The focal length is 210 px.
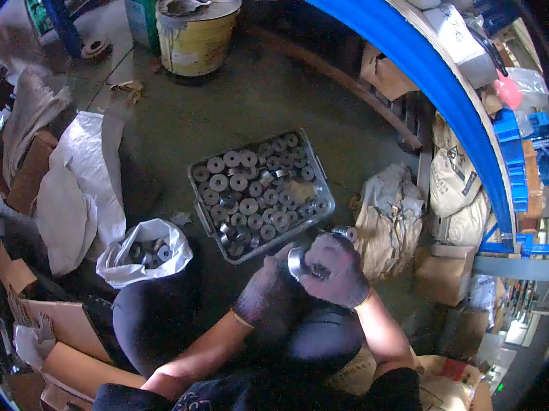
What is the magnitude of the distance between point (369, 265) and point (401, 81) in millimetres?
763

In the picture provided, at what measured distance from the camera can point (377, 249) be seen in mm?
775

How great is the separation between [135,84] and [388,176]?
1117mm

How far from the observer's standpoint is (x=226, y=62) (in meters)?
0.63

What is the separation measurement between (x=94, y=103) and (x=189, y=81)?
0.40 m

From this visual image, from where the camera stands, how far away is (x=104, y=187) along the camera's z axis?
46.7cm

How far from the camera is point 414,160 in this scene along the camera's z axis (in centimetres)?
95.7

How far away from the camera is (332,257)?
292 mm

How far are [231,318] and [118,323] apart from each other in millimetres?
186

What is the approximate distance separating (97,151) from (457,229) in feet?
6.10

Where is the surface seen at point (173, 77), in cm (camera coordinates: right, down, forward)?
(-36.3, -46.9, 59.9)

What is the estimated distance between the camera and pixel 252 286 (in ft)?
1.02

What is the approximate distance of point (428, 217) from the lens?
1055 mm

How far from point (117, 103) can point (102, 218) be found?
43.2cm

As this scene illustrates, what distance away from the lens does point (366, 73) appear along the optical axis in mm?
666

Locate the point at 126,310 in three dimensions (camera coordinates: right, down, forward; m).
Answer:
(-0.229, 0.168, 0.240)

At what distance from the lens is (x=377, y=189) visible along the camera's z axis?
2.657 feet

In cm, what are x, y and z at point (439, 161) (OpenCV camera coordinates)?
(89.4, -22.9, 85.9)
